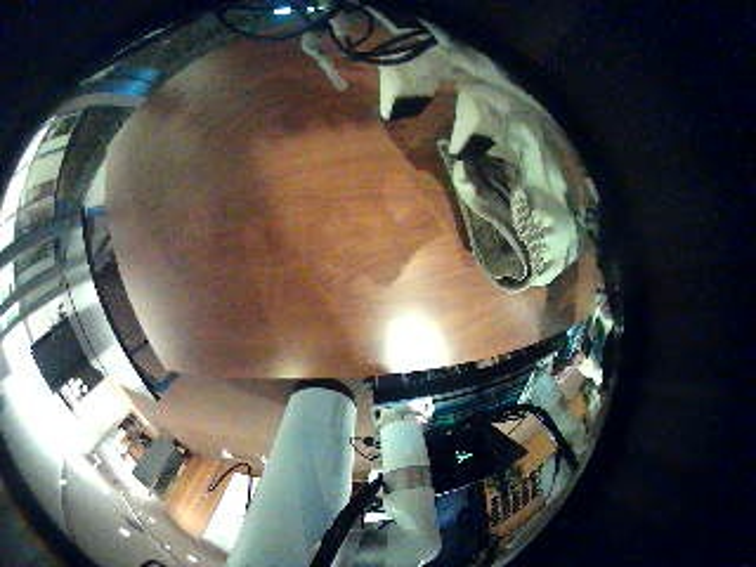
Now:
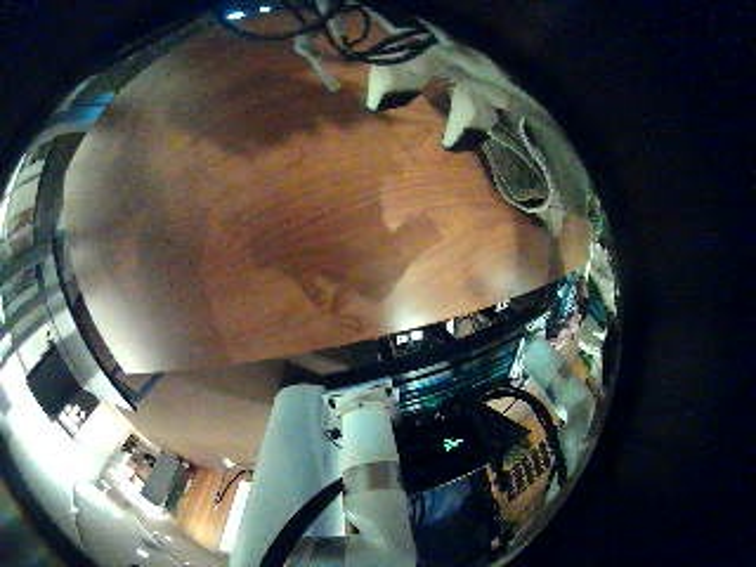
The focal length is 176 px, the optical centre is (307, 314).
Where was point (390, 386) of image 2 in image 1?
[429, 403]
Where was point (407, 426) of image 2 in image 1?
[428, 438]
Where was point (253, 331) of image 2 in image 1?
[345, 354]
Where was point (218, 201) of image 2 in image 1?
[347, 239]
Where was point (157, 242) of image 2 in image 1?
[260, 256]
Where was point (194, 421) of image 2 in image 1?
[201, 409]
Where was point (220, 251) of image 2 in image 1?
[338, 284]
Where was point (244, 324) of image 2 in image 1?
[339, 347]
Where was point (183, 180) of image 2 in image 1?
[307, 203]
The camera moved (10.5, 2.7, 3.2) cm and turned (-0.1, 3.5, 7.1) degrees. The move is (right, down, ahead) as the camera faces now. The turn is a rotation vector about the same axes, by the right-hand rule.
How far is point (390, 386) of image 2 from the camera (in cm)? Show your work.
Same point in image 1: (429, 403)
Lens distortion: too large to triangulate
Depth by eye ~ 27.7 cm
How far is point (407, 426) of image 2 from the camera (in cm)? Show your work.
Same point in image 1: (428, 438)
Lens distortion: too large to triangulate
Depth by eye ~ 34.1 cm
